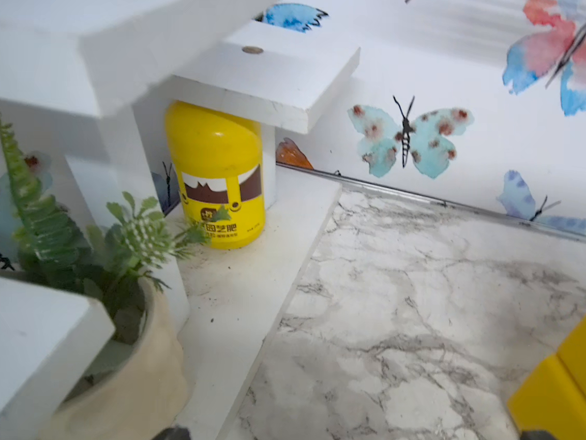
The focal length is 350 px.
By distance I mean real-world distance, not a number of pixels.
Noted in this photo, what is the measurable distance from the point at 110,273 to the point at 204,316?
10.8cm

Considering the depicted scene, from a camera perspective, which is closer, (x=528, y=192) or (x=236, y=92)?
(x=236, y=92)

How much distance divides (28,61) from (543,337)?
375mm

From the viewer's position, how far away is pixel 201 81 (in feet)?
0.849

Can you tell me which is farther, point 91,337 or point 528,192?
point 528,192

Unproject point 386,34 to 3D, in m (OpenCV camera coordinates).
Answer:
(0.106, -0.190, 0.387)

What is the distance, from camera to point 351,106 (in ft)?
1.460

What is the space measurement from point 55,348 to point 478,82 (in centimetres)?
42.3

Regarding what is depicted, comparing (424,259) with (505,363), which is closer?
(505,363)

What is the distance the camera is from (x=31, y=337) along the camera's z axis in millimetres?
114

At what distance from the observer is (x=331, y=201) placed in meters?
0.408

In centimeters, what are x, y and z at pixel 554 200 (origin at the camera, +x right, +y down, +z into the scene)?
(34.0, -2.5, 40.5)

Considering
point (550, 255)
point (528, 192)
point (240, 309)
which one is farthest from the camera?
point (528, 192)

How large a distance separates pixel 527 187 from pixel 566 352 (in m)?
0.297

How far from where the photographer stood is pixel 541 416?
194 mm

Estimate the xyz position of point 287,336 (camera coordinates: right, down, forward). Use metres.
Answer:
(-0.003, 0.093, 0.294)

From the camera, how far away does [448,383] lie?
0.840 feet

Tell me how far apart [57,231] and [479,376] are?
0.979 feet

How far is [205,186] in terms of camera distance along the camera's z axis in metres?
0.300

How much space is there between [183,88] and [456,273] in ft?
0.962

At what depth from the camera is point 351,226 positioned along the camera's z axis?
0.398m

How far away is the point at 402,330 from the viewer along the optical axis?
294mm

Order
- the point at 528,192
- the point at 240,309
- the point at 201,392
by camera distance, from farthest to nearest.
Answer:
the point at 528,192, the point at 240,309, the point at 201,392
